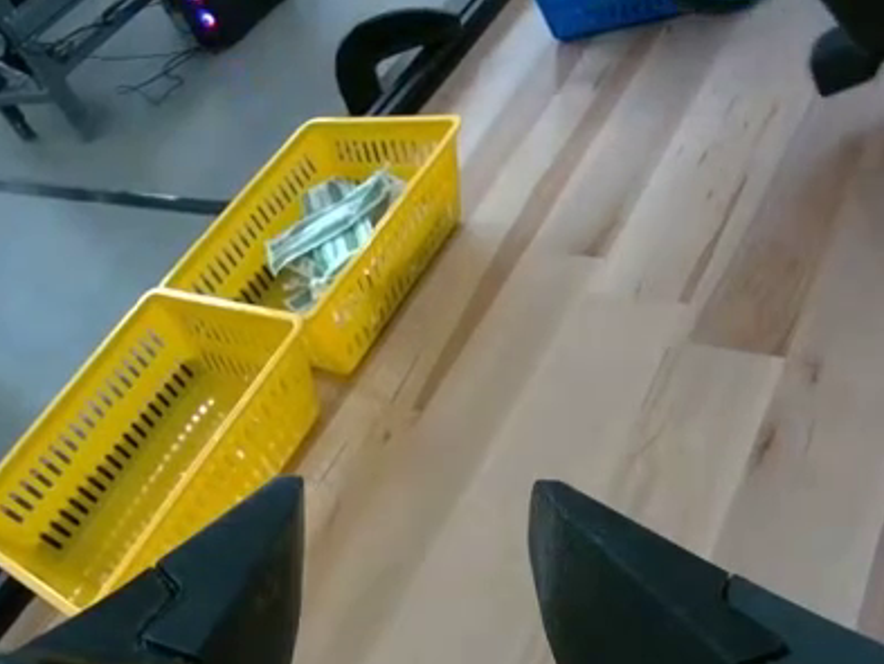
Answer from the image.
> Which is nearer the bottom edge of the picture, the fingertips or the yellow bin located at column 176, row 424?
The fingertips are nearer the bottom of the picture than the yellow bin located at column 176, row 424.
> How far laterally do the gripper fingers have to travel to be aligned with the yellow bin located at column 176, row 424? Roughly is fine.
Lining my fingers up with the yellow bin located at column 176, row 424 takes a sideways move of 0.11 metres to the left.
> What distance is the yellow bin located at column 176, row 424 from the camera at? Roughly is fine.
Relative to the camera, the yellow bin located at column 176, row 424 sits at a depth of 0.39 metres.
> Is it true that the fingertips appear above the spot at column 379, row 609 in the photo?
Yes.
